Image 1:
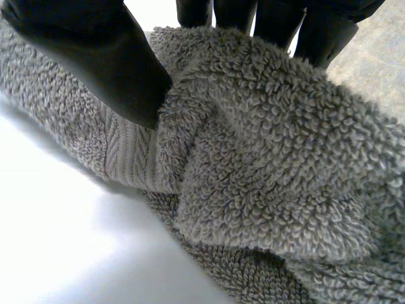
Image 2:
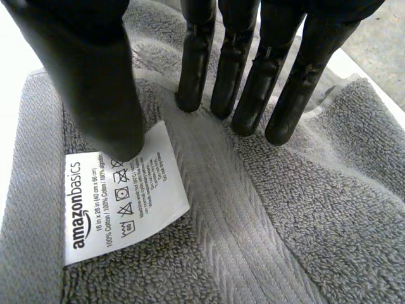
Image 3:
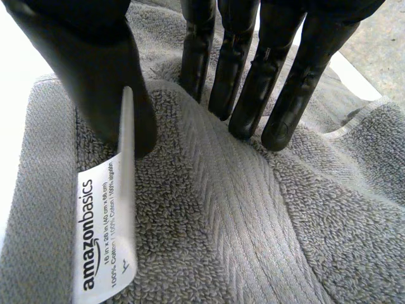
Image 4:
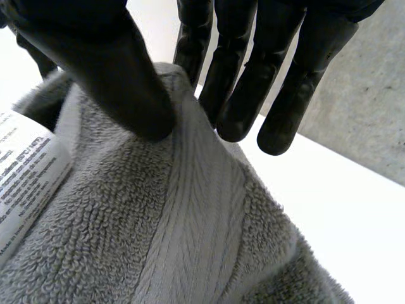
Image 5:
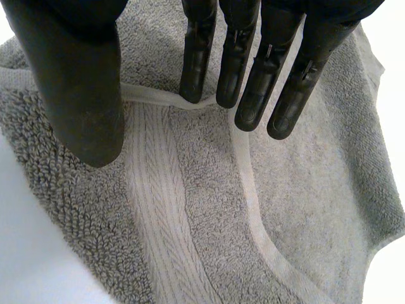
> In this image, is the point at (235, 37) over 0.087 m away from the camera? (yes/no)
yes
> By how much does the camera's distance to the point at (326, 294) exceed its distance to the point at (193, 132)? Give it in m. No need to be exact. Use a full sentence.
In this image, the point at (326, 294) is behind the point at (193, 132) by roughly 0.07 m.
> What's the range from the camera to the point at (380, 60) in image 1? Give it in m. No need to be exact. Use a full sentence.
The point at (380, 60) in image 1 sits 0.61 m from the camera.
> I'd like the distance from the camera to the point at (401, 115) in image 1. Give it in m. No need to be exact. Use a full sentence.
The point at (401, 115) in image 1 sits 0.57 m from the camera.
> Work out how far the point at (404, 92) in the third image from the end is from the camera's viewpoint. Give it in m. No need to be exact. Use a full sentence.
The estimated depth of the point at (404, 92) in the third image from the end from the camera is 0.59 m.
